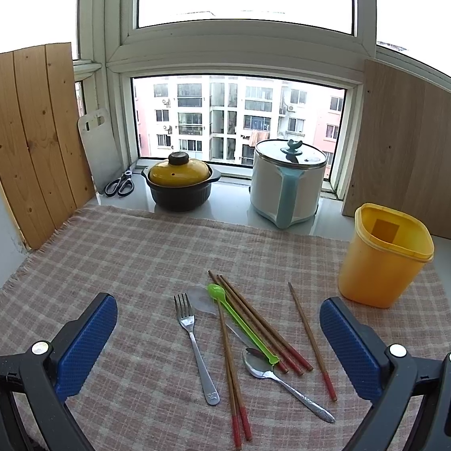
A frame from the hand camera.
Operator: Nudge the yellow lid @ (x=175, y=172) a little leftward in the picture: are the metal spoon @ (x=260, y=368) and the yellow lid then closer together or further apart?
Robot: further apart
Operator: If a sheet were pulled sideways across the picture so it covered the yellow lid before the metal spoon @ (x=260, y=368), which side would it come from, right or left?
Robot: left
Operator: Were the two exactly the same model, which would appear tinier in this gripper's view, the yellow lid or the metal spoon @ (x=260, y=368)?
Robot: the yellow lid
Operator: If an editor dragged the two together until they overlapped, respecting occlusion by depth, which of the yellow lid or the metal spoon @ (x=260, y=368) would get covered?
Robot: the yellow lid
